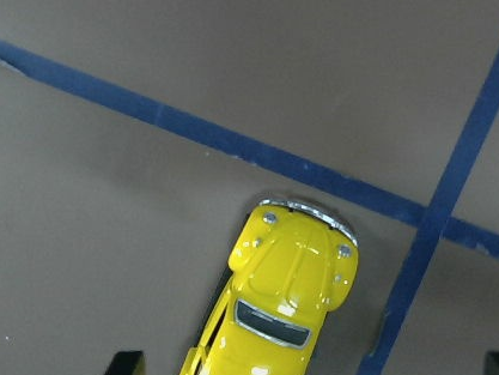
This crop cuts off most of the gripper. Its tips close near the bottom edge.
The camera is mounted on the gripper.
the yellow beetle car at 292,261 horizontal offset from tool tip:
0.4 cm left
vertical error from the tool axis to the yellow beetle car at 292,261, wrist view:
2.0 cm up
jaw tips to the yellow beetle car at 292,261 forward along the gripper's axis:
3.7 cm
